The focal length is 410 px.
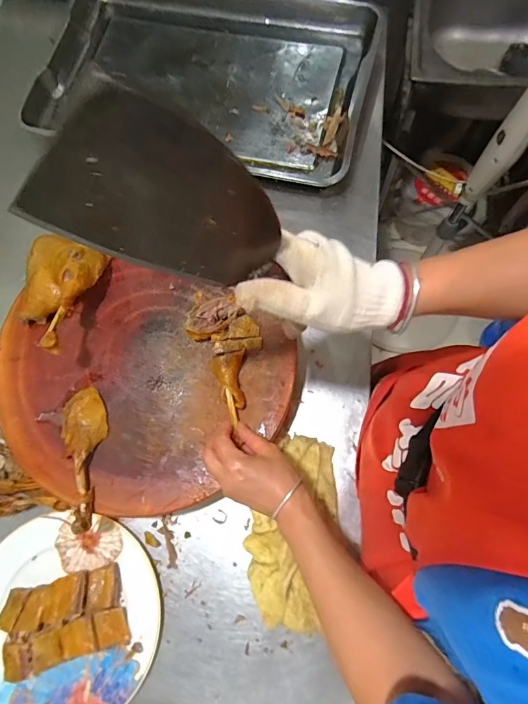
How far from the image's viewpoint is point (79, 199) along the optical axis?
20.6cm

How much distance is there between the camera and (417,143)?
1.115 m

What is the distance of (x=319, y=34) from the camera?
29.04 inches

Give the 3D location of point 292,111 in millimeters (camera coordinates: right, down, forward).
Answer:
(49, -421, 714)

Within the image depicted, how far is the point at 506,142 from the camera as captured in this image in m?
0.726

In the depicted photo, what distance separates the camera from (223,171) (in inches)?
8.40

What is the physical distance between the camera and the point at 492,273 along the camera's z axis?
13.01 inches

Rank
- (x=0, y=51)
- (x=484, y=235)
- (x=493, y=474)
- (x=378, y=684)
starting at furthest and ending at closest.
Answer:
1. (x=484, y=235)
2. (x=0, y=51)
3. (x=378, y=684)
4. (x=493, y=474)

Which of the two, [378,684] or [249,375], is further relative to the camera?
[249,375]

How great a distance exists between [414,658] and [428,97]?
3.038ft

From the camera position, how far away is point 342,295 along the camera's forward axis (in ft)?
1.004

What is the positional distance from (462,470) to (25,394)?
0.528 m

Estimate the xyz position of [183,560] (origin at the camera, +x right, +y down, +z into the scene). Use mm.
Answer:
(-108, 280, 555)

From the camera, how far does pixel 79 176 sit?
194 millimetres

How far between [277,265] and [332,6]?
2.237 ft

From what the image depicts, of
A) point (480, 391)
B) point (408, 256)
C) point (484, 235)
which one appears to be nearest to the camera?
point (480, 391)

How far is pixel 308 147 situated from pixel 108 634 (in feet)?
2.529

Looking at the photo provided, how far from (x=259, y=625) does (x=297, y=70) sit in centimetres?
88.6

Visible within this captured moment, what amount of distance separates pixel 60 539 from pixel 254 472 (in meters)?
0.322

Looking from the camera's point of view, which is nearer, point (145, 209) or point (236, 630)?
point (145, 209)

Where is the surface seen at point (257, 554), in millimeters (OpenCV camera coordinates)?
(-8, 257, 522)

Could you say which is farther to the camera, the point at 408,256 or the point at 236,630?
the point at 408,256

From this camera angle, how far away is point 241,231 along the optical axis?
0.260m
